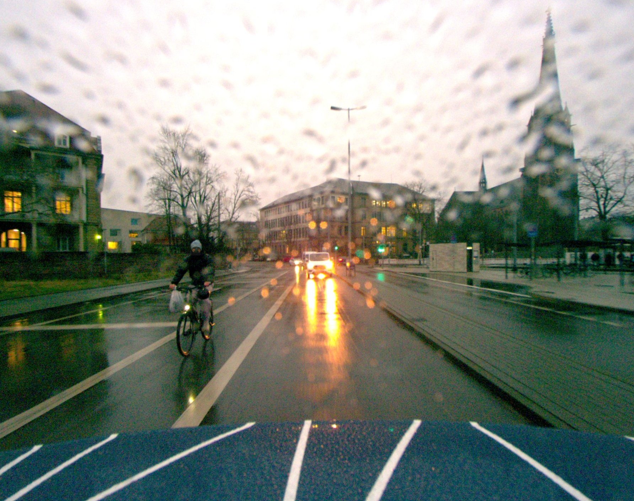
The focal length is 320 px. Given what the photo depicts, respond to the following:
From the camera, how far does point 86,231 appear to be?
4165cm

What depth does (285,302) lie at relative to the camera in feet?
39.2

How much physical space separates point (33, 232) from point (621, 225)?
88918 millimetres

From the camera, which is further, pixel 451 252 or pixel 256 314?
pixel 451 252

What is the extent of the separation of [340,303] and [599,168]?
65401 millimetres

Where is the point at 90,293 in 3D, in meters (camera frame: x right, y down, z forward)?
(-11.12, 2.13, 15.51)

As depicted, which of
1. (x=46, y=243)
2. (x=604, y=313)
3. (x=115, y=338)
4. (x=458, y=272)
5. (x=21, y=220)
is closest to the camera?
(x=115, y=338)

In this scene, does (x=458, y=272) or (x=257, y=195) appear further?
(x=257, y=195)

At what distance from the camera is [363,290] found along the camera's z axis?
1421cm

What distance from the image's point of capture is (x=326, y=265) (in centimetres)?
2582

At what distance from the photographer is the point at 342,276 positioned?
78.2ft

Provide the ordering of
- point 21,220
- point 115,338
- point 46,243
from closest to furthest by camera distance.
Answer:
point 115,338 < point 21,220 < point 46,243

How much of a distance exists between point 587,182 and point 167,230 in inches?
3356

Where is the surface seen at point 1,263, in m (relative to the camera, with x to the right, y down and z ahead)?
(-27.68, 1.12, 27.62)

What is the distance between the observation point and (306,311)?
10147mm

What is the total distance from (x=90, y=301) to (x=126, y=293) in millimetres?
2585

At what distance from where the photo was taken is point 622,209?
5124 cm

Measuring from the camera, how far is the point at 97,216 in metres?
42.6

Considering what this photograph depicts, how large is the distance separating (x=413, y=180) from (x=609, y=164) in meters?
35.2

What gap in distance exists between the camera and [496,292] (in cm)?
1480

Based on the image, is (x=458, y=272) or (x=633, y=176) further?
(x=633, y=176)

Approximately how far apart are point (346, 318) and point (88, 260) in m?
32.7

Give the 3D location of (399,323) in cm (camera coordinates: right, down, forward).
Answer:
(185, 165, 727)
